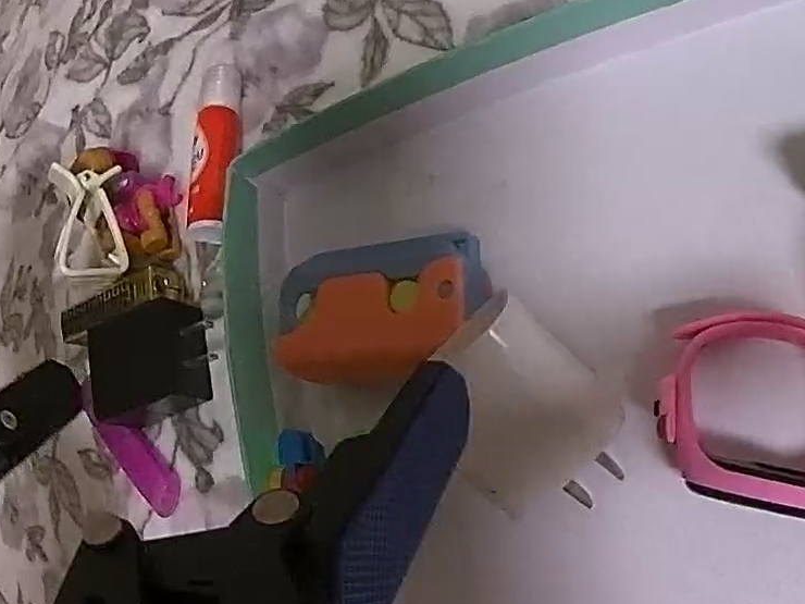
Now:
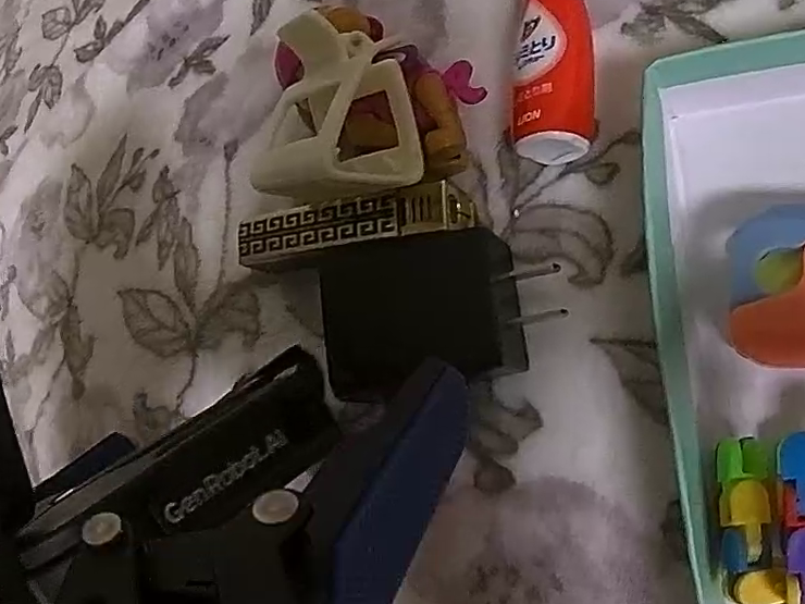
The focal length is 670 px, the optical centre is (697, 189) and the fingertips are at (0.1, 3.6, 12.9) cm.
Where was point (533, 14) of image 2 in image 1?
[196, 133]
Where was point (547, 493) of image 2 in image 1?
[232, 490]
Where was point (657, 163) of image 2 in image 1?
[241, 238]
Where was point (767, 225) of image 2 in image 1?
[305, 272]
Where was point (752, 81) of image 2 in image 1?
[316, 157]
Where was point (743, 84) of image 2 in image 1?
[312, 161]
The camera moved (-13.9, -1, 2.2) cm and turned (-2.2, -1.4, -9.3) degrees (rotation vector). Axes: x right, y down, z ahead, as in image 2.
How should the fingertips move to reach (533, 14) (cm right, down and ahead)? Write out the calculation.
Same point in image 1: (196, 133)
Lens distortion: too large to triangulate
Depth by eye ≈ 19.3 cm
Right of the camera ≈ -4.9 cm
Down from the camera ≈ -5.3 cm
From the fingertips = (right, down, depth) - fingertips = (-4.9, -5.3, 19.3) - (0.1, 3.6, 12.9) = (-5.0, -8.9, 6.4) cm
Would closing now pinch that exact spot? no
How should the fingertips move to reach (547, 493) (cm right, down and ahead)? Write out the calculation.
Same point in image 1: (232, 490)
Lens distortion: too large to triangulate
Depth by eye ≈ 16.7 cm
Right of the camera ≈ -4.1 cm
Down from the camera ≈ 8.3 cm
From the fingertips = (right, down, depth) - fingertips = (-4.1, 8.3, 16.7) - (0.1, 3.6, 12.9) = (-4.2, 4.7, 3.8) cm
Would closing now pinch that exact spot? no
